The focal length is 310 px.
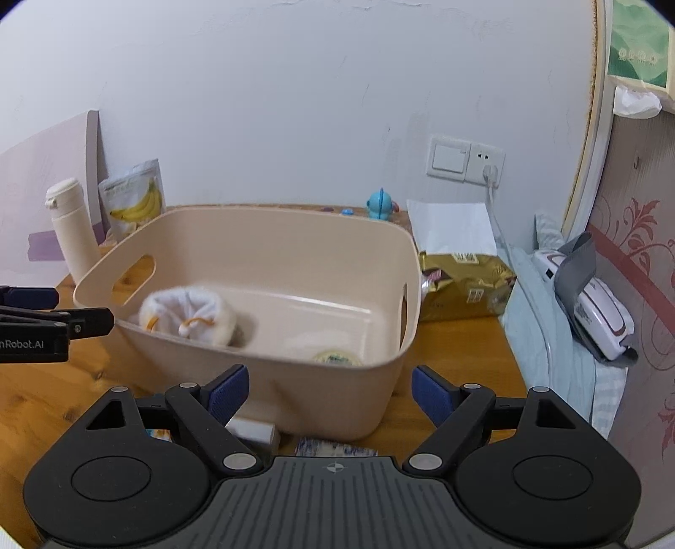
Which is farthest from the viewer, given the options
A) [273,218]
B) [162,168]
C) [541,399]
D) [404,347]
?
[162,168]

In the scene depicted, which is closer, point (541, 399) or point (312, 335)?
point (541, 399)

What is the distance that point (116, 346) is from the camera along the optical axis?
0.21 meters

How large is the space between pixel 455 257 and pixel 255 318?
25.4 centimetres

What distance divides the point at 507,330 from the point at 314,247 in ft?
0.89

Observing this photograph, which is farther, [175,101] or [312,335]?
[175,101]

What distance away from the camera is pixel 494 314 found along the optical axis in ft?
1.25

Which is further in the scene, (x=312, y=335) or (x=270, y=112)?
(x=270, y=112)

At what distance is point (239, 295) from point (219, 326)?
0.10 meters

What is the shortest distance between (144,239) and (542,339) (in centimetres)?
52.8

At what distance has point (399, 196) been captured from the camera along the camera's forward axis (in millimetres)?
646

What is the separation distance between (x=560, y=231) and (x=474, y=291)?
1.780 feet

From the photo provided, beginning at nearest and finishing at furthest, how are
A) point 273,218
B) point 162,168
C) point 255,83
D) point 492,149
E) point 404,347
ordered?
1. point 404,347
2. point 273,218
3. point 255,83
4. point 492,149
5. point 162,168

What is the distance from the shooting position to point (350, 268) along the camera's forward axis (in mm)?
356

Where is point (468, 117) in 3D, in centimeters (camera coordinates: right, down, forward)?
(27.0, -36.5, 52.3)

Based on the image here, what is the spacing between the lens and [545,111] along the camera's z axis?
48.2 cm

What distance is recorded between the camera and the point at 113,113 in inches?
20.38

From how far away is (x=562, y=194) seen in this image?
59.2 centimetres

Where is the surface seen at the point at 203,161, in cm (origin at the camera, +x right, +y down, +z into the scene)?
(-29.1, -30.0, 61.0)

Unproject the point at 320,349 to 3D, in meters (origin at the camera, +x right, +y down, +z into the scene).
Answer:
(-0.015, 0.056, 0.333)

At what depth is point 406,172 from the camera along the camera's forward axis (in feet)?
2.00

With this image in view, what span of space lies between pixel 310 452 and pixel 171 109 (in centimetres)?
70.0

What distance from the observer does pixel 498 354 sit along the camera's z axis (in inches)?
13.11
